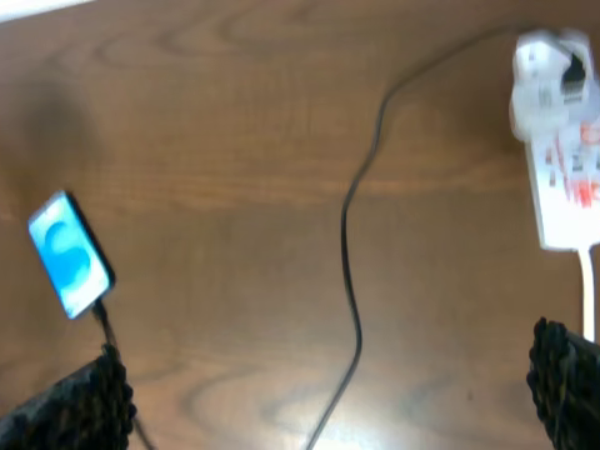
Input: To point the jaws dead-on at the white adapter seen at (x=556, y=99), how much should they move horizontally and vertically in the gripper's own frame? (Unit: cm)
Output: 20.8 centimetres right / 2.4 centimetres up
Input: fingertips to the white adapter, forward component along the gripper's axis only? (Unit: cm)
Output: 29.2 centimetres
